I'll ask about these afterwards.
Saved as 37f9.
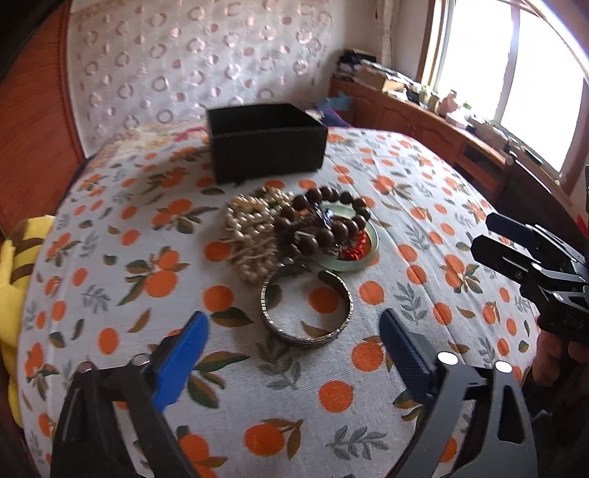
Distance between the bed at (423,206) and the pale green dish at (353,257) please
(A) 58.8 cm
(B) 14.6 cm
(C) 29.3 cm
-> (B) 14.6 cm
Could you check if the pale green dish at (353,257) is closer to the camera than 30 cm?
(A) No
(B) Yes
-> (B) Yes
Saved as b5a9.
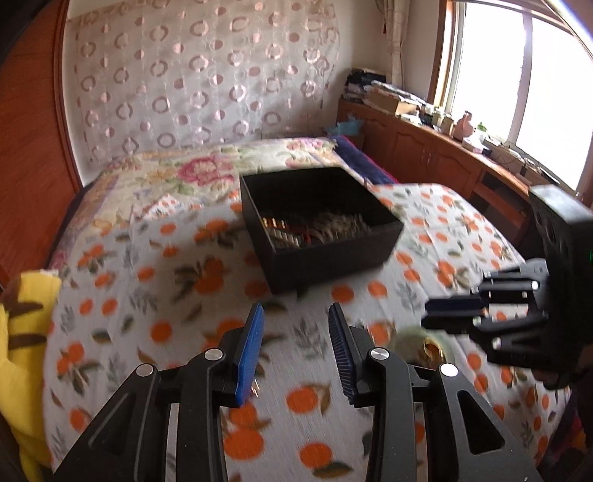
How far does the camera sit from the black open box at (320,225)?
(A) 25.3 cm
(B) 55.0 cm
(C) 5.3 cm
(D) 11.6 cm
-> (A) 25.3 cm
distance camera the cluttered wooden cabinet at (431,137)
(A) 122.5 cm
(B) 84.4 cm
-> (A) 122.5 cm
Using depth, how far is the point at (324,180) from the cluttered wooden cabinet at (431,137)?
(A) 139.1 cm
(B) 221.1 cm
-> (A) 139.1 cm
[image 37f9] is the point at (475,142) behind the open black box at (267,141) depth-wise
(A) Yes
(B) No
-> (A) Yes
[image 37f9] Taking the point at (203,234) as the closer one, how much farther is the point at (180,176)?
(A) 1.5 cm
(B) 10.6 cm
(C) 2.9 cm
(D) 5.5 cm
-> (D) 5.5 cm
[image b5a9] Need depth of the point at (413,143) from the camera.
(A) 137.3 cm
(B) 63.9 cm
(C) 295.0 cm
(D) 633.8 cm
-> (A) 137.3 cm
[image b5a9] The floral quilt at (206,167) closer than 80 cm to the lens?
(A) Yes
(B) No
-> (B) No
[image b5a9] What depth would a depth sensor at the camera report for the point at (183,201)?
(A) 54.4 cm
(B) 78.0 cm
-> (B) 78.0 cm
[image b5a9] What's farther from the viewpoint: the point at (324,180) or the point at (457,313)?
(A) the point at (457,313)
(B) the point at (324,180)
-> (B) the point at (324,180)
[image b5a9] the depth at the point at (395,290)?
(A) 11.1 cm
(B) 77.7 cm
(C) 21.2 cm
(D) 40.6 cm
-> (C) 21.2 cm
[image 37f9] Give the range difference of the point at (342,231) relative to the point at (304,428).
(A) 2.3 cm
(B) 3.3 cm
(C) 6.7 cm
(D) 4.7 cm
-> (C) 6.7 cm
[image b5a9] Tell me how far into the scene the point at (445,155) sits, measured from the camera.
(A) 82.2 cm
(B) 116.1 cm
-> (B) 116.1 cm
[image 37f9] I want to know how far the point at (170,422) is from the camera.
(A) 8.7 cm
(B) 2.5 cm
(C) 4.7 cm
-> (A) 8.7 cm
